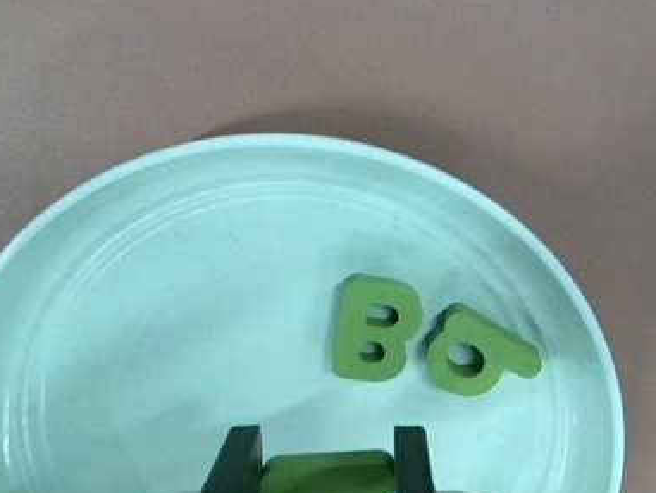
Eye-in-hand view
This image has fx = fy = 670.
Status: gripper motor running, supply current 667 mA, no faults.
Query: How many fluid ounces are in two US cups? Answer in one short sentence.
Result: Two US cups hold 16 US fluid ounces.
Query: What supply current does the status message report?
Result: 667 mA
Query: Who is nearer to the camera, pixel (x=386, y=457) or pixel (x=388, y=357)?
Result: pixel (x=386, y=457)
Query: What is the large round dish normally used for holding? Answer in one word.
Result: Food
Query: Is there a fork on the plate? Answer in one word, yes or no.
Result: No
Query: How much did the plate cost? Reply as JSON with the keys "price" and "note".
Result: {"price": null, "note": "The price can't be told from the photo."}
